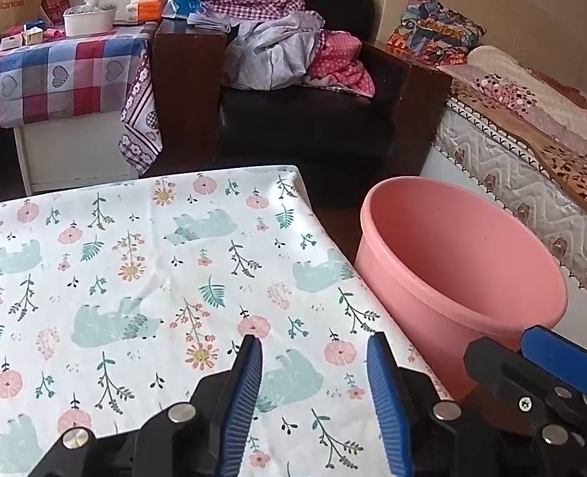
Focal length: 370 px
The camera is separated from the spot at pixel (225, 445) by 0.072m.
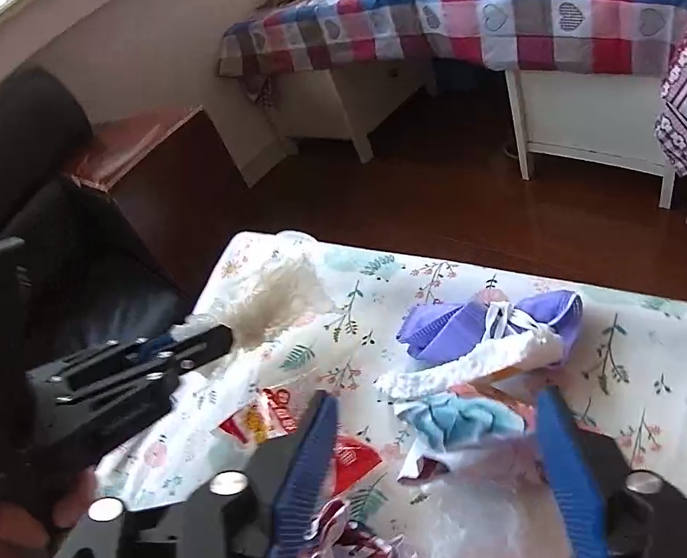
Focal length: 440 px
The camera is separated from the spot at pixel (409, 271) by 0.286m.
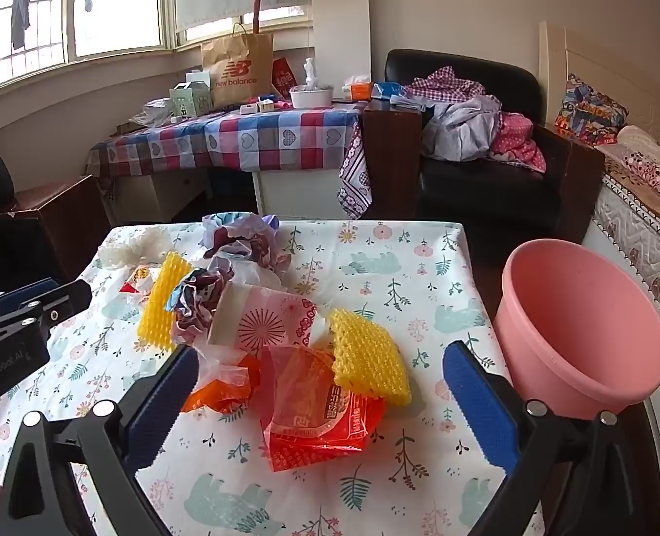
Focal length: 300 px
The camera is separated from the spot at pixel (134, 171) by 1.088m.
